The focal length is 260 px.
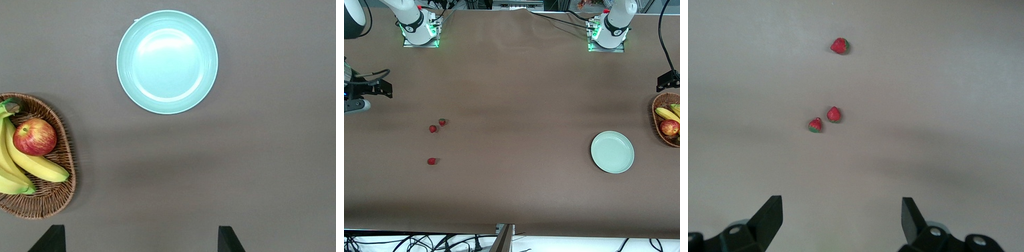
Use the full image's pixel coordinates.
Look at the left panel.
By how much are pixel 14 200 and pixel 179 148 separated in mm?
389

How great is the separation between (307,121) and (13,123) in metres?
0.623

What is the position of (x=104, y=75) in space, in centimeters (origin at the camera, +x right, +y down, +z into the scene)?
(-13.0, -10.4, 52.9)

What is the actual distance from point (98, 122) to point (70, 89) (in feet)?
0.296

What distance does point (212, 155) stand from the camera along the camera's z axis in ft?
1.883

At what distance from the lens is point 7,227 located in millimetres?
588

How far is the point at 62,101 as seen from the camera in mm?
536

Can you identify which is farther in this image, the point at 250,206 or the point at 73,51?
the point at 250,206

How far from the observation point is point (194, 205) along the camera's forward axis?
0.595 metres

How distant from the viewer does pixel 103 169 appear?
56.9 cm

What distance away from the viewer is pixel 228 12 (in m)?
0.517

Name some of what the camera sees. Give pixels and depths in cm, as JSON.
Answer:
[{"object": "brown wicker basket", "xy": [49, 200], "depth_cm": 56.7}]

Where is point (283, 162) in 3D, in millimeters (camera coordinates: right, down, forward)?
(258, 82, 584)

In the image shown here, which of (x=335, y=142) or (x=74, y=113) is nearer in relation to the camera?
(x=74, y=113)

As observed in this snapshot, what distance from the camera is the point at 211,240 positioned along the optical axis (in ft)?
2.018

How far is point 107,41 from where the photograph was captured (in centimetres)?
51.7

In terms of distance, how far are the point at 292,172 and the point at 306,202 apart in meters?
0.083

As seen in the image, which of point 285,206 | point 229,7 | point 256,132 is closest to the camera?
point 229,7
